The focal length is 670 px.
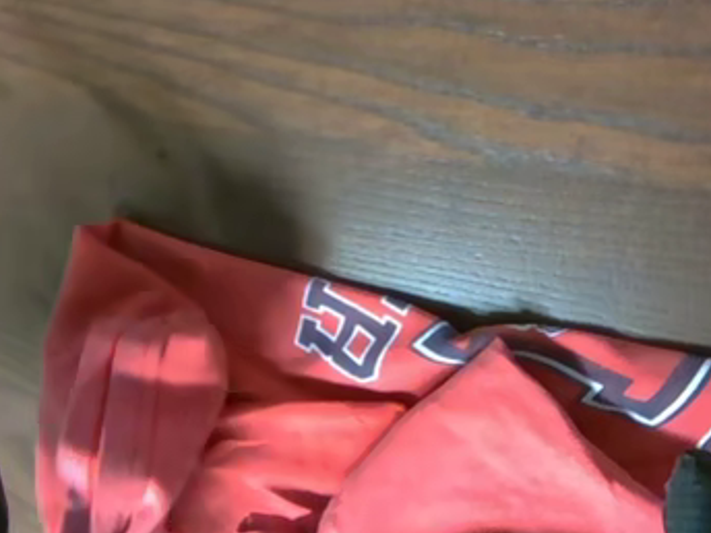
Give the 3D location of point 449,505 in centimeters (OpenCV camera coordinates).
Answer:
(3.8, 9.7, 27.3)

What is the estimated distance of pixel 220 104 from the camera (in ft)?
1.055

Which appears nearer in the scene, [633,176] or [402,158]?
[633,176]

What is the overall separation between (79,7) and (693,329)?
0.328 m

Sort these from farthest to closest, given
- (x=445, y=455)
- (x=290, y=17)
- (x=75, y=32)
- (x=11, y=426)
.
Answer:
(x=11, y=426) > (x=75, y=32) > (x=290, y=17) > (x=445, y=455)

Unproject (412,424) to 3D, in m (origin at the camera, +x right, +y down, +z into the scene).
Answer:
(0.023, 0.065, 0.276)

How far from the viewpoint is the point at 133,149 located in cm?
34.7

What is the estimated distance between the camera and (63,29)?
35.3 cm

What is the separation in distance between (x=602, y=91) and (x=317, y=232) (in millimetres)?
134

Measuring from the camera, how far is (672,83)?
245 mm

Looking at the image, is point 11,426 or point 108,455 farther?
point 11,426

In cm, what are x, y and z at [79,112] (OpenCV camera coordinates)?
(-15.0, -8.3, 35.7)

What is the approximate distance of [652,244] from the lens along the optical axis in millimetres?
257

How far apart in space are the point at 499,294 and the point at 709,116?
0.102 meters

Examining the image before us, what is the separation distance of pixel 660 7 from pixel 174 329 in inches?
9.14

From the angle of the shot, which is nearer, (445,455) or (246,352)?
(445,455)

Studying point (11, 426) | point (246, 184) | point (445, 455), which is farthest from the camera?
point (11, 426)

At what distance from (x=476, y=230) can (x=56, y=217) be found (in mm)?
241

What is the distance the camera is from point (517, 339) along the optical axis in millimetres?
275

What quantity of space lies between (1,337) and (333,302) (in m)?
0.241

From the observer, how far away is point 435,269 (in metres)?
0.293

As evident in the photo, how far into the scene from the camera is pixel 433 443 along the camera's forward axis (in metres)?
0.271

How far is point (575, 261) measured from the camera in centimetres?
26.9
